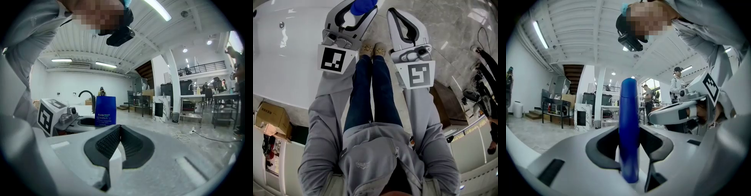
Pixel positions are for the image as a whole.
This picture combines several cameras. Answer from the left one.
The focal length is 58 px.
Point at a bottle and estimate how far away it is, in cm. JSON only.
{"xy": [105, 110], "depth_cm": 13.1}
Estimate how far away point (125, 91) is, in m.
4.684
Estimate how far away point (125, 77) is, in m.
4.718
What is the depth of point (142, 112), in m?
2.090
